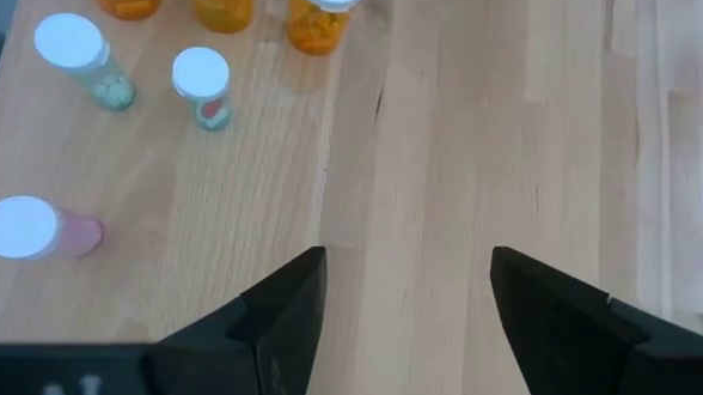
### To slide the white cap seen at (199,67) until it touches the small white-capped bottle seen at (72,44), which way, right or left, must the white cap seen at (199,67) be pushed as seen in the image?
left

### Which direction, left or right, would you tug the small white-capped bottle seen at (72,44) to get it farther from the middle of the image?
left

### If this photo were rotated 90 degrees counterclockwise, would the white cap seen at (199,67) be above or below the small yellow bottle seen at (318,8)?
below

